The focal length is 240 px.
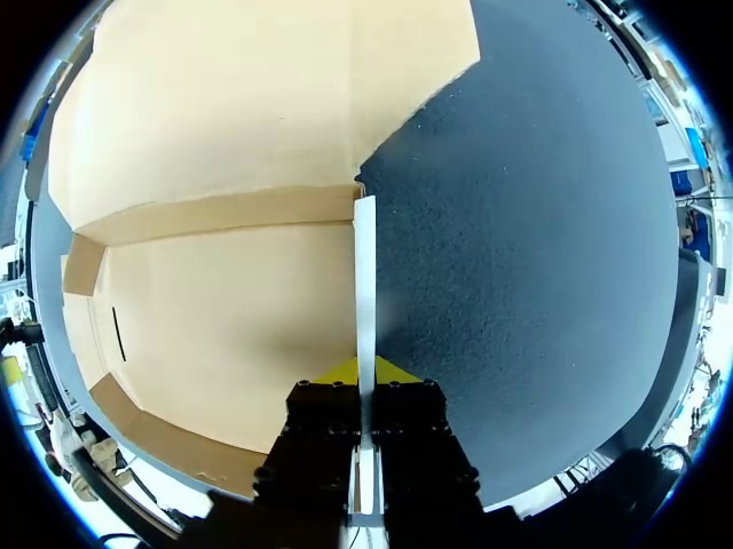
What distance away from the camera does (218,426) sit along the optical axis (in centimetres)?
10.5

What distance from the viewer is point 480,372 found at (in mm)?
111

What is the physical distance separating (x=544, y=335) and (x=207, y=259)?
0.183 m

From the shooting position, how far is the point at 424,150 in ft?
0.326

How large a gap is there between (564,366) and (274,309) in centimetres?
17.8

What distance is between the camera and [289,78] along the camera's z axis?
0.292ft

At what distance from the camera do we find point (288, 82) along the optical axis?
0.292 ft

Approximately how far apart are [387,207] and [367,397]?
0.077m

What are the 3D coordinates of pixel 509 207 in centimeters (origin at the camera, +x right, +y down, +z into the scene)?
(7.0, -3.4, 10.2)

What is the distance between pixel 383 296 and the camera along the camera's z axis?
0.346 feet

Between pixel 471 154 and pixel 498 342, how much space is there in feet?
0.314

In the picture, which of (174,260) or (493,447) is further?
(493,447)

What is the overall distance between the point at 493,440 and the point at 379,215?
158 mm

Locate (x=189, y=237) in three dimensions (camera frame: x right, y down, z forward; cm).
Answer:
(-8.7, -1.8, 9.3)

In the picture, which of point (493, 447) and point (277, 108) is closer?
point (277, 108)

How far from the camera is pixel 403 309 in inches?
4.18

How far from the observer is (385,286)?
0.345ft

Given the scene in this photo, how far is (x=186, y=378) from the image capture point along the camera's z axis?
3.96 inches

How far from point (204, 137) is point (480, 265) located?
15.8 cm

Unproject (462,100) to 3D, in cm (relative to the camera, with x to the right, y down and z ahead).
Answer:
(4.9, -9.3, 9.6)
